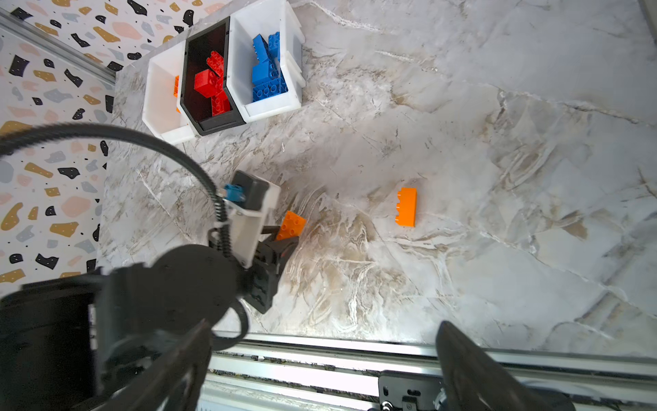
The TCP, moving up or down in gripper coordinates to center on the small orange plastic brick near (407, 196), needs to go 4.1 centimetres down.
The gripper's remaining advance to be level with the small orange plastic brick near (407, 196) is 21.1 centimetres.
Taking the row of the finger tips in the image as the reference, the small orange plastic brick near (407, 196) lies above it.
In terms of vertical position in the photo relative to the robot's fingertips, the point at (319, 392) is further down.
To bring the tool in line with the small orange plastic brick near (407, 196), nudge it right.
